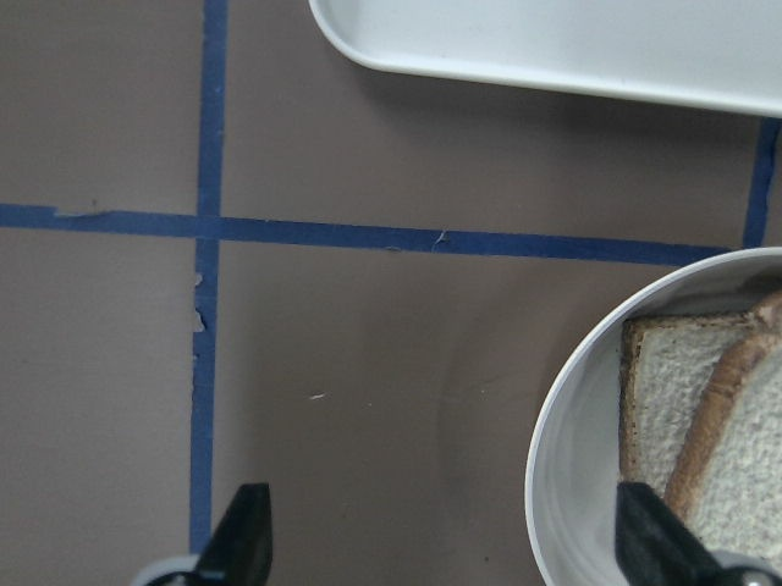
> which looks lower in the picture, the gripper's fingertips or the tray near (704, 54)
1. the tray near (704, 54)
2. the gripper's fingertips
2
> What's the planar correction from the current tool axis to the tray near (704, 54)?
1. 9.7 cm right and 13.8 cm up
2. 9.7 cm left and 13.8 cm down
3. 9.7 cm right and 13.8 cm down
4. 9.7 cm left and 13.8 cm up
1
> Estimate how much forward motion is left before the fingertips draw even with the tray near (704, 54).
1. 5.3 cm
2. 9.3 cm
1
